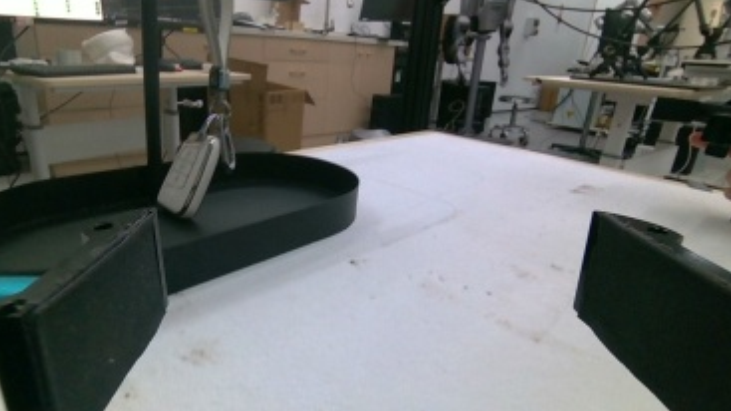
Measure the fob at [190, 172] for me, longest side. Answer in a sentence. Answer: The true length of the fob at [190, 172], not its pixel size, is 0.064 m.
